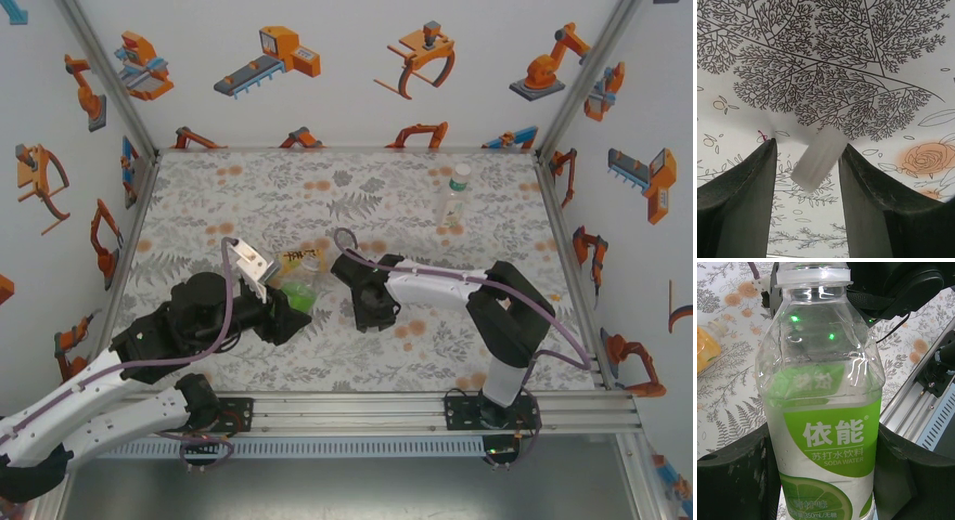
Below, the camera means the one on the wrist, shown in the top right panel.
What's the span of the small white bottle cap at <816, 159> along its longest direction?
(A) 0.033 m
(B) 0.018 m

A

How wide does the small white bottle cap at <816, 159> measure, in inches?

0.6 in.

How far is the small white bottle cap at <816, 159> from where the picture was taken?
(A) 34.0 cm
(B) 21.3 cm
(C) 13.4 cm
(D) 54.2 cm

C

